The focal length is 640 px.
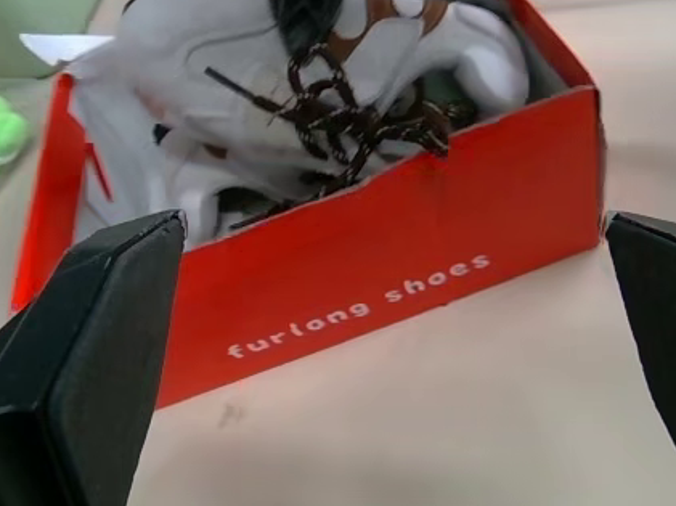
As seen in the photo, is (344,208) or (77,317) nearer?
(77,317)

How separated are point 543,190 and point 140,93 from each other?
152 mm

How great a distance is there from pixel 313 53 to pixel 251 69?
0.024 metres

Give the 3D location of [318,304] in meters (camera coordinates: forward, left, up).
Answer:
(0.226, 0.007, -0.018)

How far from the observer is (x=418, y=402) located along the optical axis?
0.734ft

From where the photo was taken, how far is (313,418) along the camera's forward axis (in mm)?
234

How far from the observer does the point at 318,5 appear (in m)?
0.207

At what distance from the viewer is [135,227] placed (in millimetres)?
92

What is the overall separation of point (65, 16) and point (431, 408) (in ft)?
1.322

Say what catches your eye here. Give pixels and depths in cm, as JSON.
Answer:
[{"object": "shoes", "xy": [362, 73], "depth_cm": 20.8}]

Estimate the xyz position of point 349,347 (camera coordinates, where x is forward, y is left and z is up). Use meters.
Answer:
(0.246, -0.004, -0.036)

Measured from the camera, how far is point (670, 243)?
0.084 metres

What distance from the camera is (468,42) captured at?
20.8 centimetres

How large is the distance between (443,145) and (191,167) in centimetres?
11.3

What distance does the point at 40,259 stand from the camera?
24.3cm

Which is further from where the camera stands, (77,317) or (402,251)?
(402,251)

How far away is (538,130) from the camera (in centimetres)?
18.3

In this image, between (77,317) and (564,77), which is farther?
(564,77)
